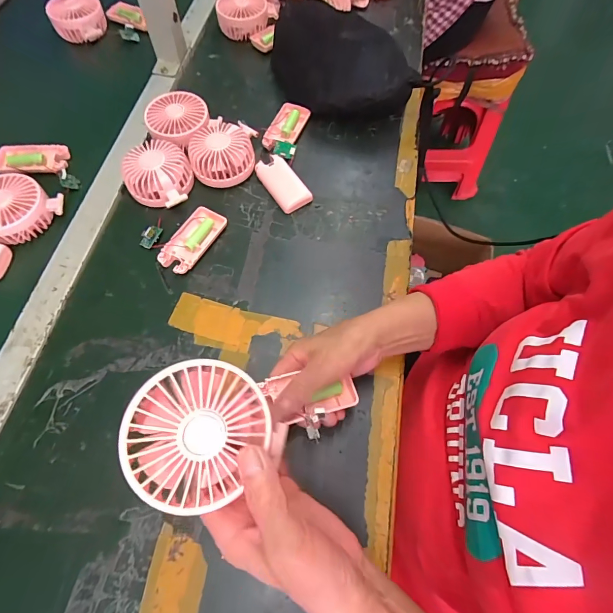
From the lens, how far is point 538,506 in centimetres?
21.6

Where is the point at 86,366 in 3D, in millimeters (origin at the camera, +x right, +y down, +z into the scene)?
(-242, 66, 392)

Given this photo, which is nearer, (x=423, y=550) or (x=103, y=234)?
(x=423, y=550)

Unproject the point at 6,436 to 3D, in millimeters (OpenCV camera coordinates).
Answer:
(-303, 131, 359)

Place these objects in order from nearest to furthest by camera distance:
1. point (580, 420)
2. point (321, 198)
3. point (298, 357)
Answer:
point (580, 420) → point (298, 357) → point (321, 198)

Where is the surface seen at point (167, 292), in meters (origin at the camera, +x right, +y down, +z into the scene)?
(-0.168, -0.017, 0.433)

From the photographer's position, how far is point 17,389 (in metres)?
0.38

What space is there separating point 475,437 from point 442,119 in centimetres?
152.7

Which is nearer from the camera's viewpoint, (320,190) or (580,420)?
(580,420)

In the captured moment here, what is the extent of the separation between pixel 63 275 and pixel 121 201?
12.4 cm

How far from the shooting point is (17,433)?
0.36 m

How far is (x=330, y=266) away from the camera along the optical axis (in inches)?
17.87

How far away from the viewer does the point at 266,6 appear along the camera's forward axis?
61.6 centimetres

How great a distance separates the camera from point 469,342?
0.36m

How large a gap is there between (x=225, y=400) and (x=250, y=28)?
661mm

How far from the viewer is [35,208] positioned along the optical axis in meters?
0.43

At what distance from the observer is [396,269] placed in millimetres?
447

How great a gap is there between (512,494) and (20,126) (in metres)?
0.90

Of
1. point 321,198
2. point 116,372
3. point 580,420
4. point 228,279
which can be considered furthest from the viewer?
point 321,198

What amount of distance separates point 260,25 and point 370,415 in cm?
66.0

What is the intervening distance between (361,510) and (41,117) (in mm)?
836

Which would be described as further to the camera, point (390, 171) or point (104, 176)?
point (390, 171)

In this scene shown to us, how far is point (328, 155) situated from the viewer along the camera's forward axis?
529 millimetres
